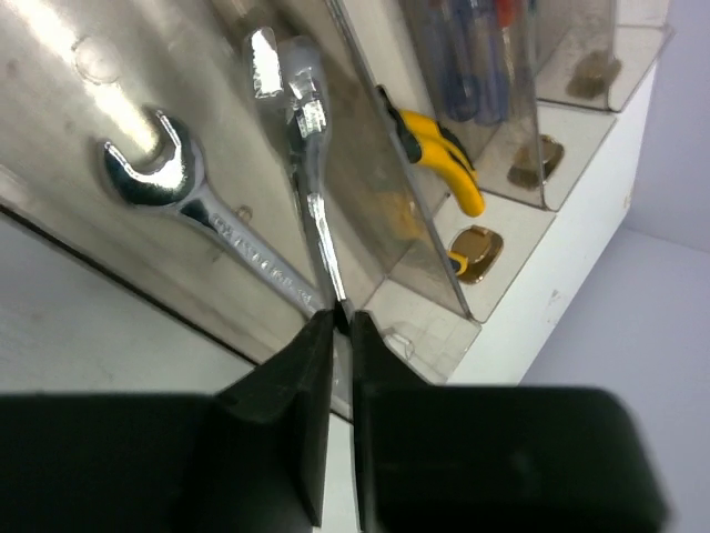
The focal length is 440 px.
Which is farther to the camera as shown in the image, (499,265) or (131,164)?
(499,265)

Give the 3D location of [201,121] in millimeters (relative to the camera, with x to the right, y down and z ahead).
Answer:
(-53, -51, 146)

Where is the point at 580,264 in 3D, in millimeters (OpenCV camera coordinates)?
(325, -11, 627)

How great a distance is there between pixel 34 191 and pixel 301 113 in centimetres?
7.8

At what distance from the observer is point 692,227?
2.178ft

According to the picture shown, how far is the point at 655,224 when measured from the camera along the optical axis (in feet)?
2.32

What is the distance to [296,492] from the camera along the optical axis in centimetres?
7.2

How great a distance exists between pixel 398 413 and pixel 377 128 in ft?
0.38

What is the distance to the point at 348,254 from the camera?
0.753 ft

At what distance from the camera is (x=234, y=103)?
0.498ft

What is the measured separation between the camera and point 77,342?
14.4 centimetres

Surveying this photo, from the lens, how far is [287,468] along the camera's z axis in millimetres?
63

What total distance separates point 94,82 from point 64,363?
0.296ft

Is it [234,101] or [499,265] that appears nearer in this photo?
[234,101]

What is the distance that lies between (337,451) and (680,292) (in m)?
0.64

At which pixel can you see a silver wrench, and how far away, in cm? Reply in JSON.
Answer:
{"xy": [308, 200], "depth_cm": 12.5}

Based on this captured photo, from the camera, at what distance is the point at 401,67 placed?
0.20 metres

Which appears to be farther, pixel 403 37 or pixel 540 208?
pixel 540 208
